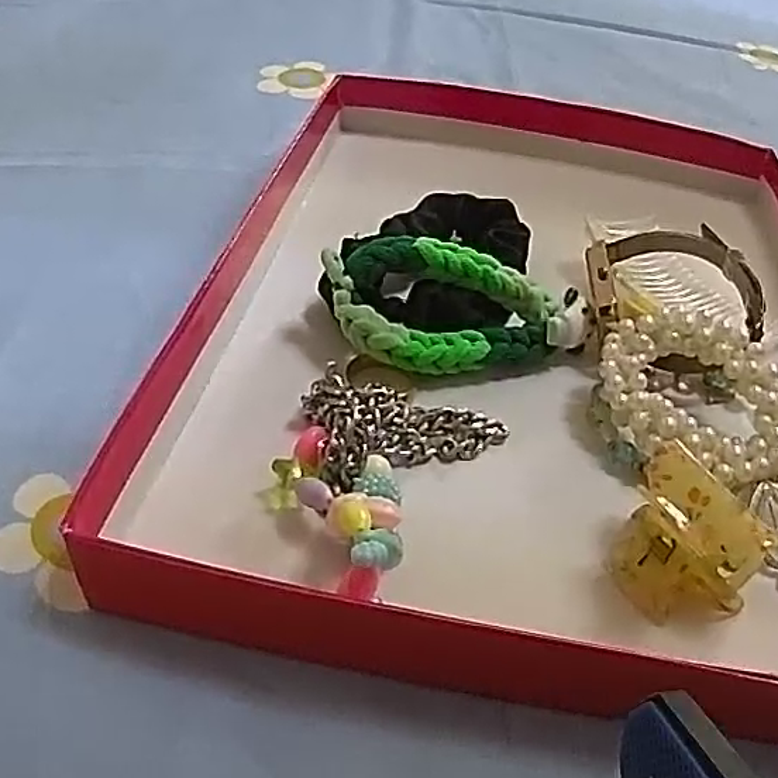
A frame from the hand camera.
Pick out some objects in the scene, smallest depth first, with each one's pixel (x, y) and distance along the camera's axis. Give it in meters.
1. yellow hair claw clip: [691, 543], 0.188 m
2. colorful beaded bracelet: [365, 517], 0.198 m
3. silver metal chain: [362, 419], 0.240 m
4. green braided bracelet: [544, 326], 0.262 m
5. black scrunchie: [494, 227], 0.291 m

